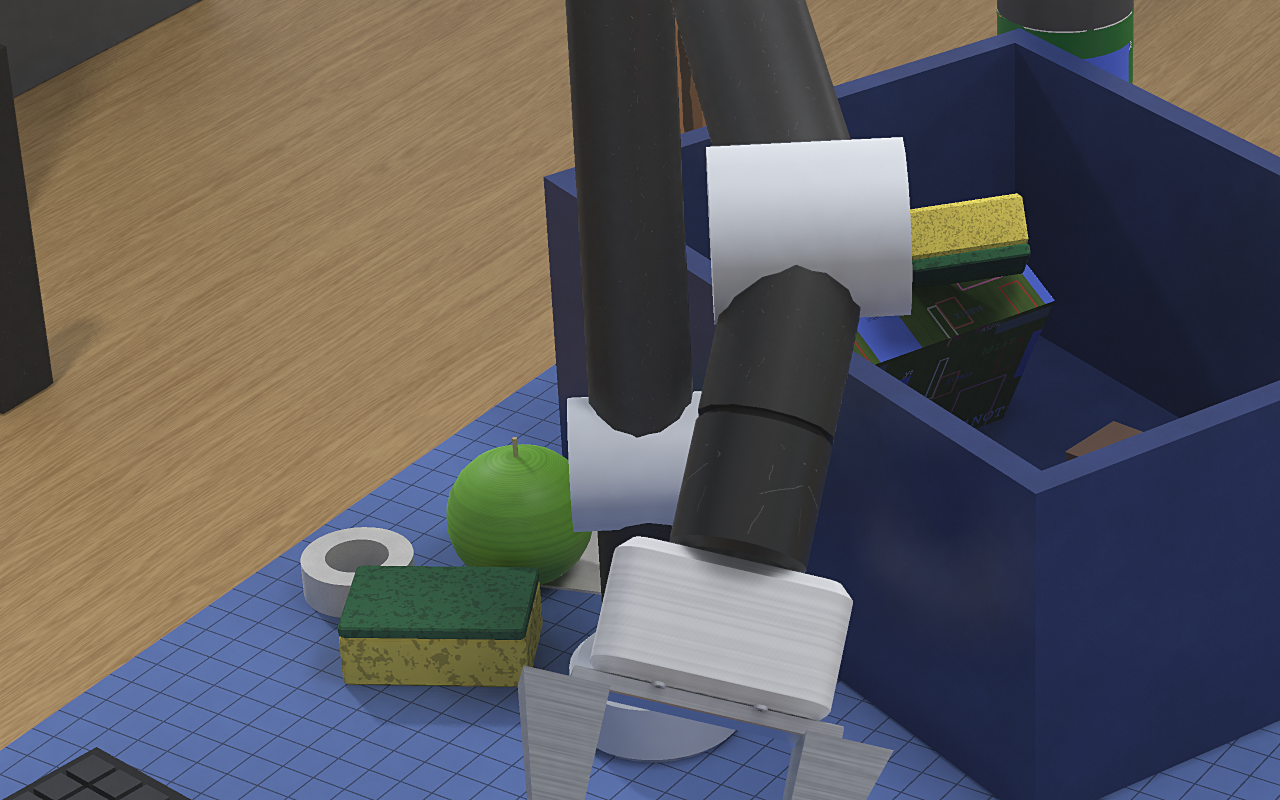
Q: Please report the distance between the lens and point (1068,749).
A: 1.66 meters
Q: Farther one, point (1225,238) or point (649,194)?
A: point (1225,238)
Q: Please compute the straight-line distance between the sponge @ (440,625) and point (696,405).
A: 0.19 meters
Q: i need the depth for the sponge @ (440,625)
A: 1.78 meters
